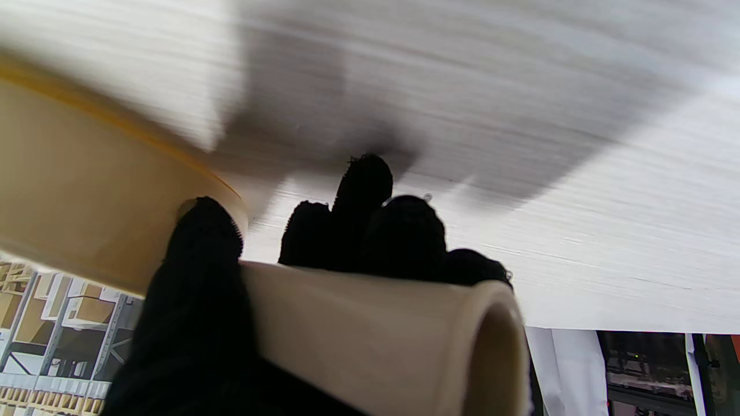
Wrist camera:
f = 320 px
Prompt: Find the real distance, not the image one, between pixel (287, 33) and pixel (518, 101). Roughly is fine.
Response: ~5cm

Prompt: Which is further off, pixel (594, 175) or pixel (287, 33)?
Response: Pixel (594, 175)

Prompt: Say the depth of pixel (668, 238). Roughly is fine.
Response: ~13cm

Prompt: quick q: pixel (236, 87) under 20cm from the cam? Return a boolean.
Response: True

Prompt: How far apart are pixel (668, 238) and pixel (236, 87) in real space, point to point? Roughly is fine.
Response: ~17cm

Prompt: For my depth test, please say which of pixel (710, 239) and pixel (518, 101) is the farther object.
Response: Pixel (710, 239)

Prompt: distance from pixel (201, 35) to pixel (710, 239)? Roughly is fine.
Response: ~19cm

